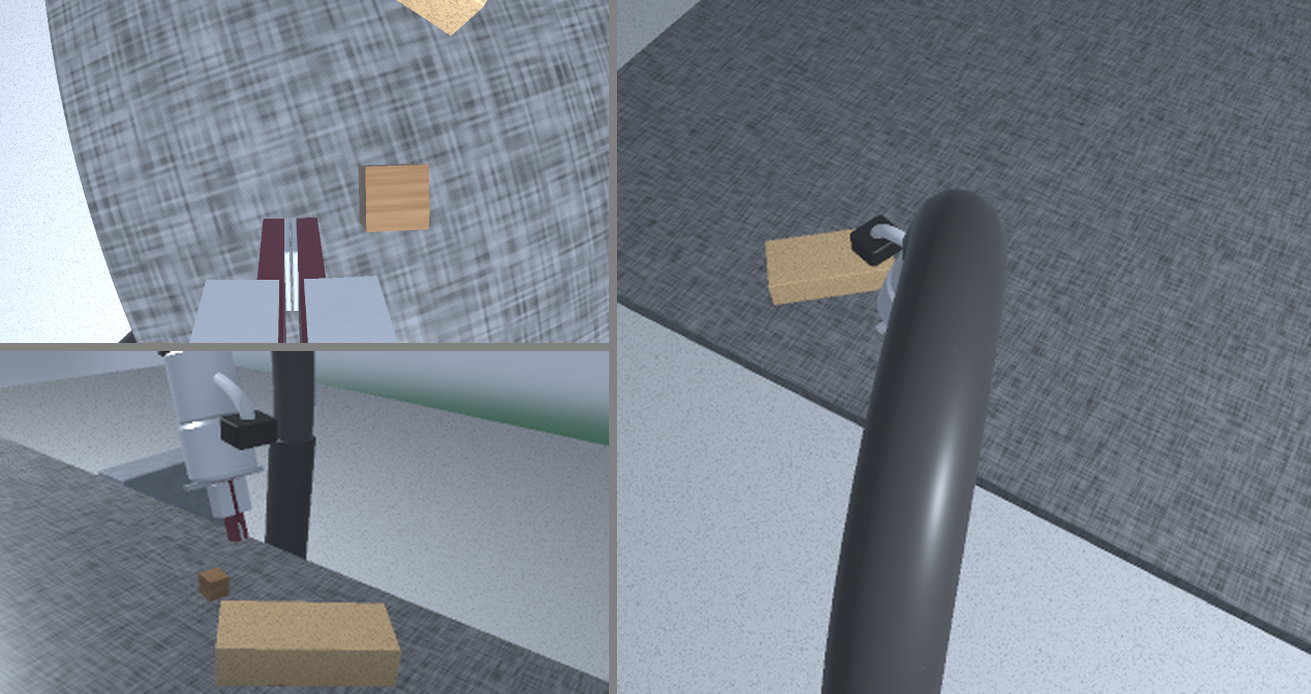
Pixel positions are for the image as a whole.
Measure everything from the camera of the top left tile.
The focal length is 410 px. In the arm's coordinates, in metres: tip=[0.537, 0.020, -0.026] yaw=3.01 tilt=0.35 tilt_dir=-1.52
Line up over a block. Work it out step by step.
Block: pixel (394, 197)
Where the gripper would land: (298, 219)
Gap right in the image ≈ 0.036 m
Gap up in the image ≈ 0.011 m
Image right, in the arm's axes = (cos(yaw), sin(yaw)) = (cos(3.01), sin(3.01)) = (-0.991, 0.131)
Image up, in the arm's axes = (-sin(yaw), cos(yaw)) = (-0.131, -0.991)
Move = gap right × image right + gap up × image up = 0.036 × (-0.991, 0.131) + 0.011 × (-0.131, -0.991) = (-0.037, -0.006) m
Target = tip + move = (0.537, 0.020) + (-0.037, -0.006) = (0.500, 0.014) m
Distance to move = √((-0.037)² + (-0.006)²) = 0.037 m
Lined up already (within 0.02 m)? 0.037 ≥ 0.02, so no
